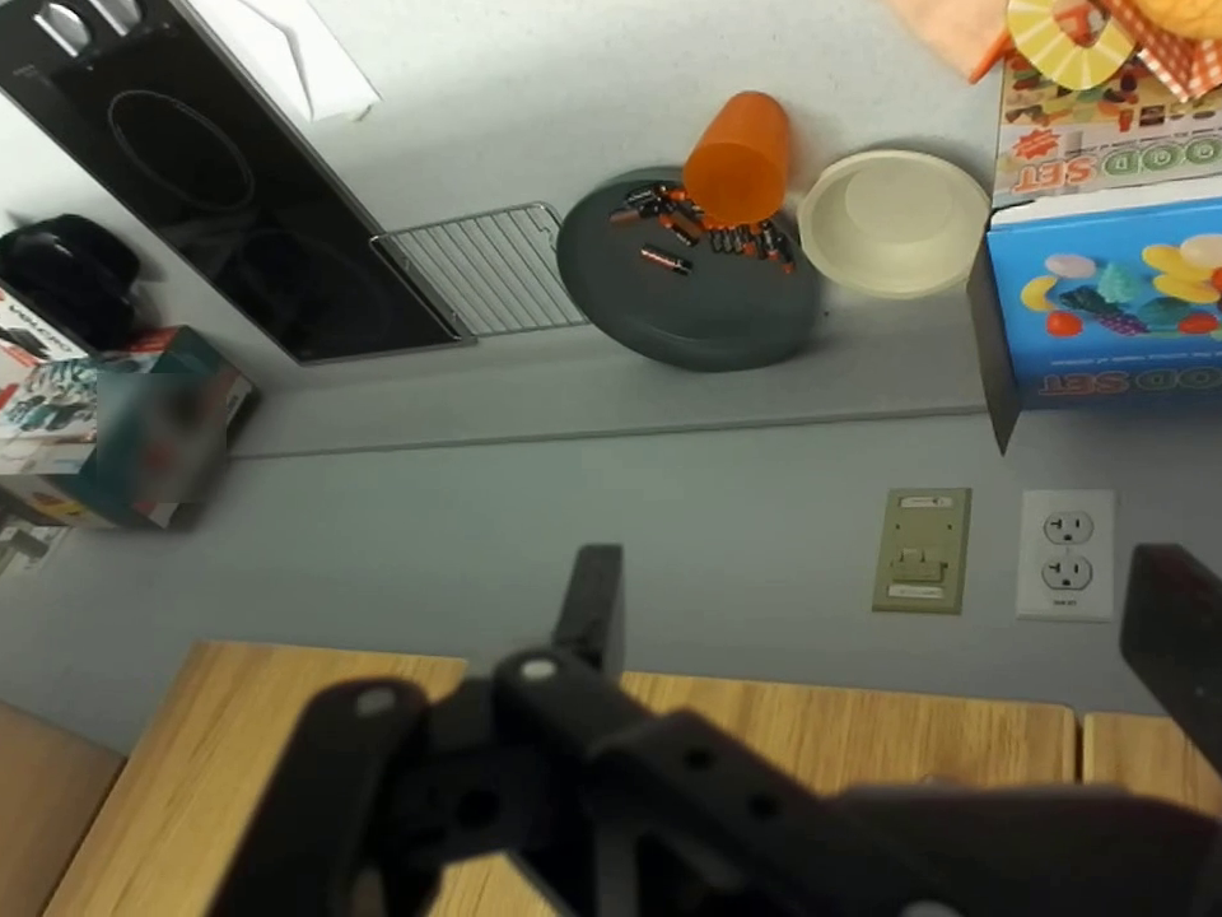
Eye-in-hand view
the beige switch plate @ 919,550 width, estimated - 70 millimetres
the beige switch plate @ 919,550 or the dark plate @ 685,305 nearer camera - the beige switch plate
the white outlet range from camera - 711 millimetres
far object the cream bowl vs the orange cup - the cream bowl
